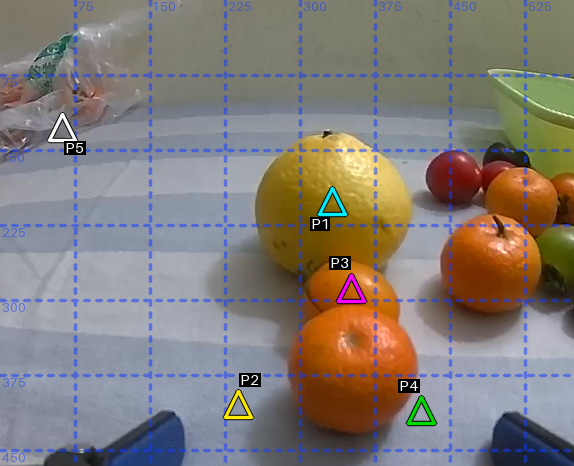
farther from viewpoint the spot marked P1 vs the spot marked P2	spot marked P1
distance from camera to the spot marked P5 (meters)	0.452
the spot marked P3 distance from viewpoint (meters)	0.170
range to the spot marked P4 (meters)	0.154
